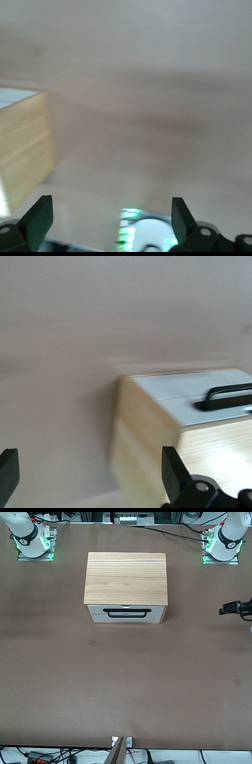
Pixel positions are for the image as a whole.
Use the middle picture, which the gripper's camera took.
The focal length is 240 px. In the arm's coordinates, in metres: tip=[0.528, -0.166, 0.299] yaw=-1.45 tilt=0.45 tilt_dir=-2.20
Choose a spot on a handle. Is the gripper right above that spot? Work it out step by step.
Handle: pixel (239, 391)
Where the gripper would land: (42, 335)
Offset right in the picture ≈ 0.311 m
Offset up in the picture ≈ -0.097 m
Picture right, in the arm's axes = (cos(yaw), sin(yaw)) = (cos(-1.45), sin(-1.45)) = (0.121, -0.993)
Picture up, in the arm's axes = (-sin(yaw), cos(yaw)) = (0.993, 0.121)
Move = offset right × picture right + offset up × picture up = 0.311 × (0.121, -0.993) + (-0.097) × (0.993, 0.121) = (-0.059, -0.321) m
Target = tip + move = (0.528, -0.166) + (-0.059, -0.321) = (0.469, -0.487) m
Distance to move = √((-0.059)² + (-0.321)²) = 0.326 m
Lined up (within 0.02 m)? 0.326 ≥ 0.02, so no
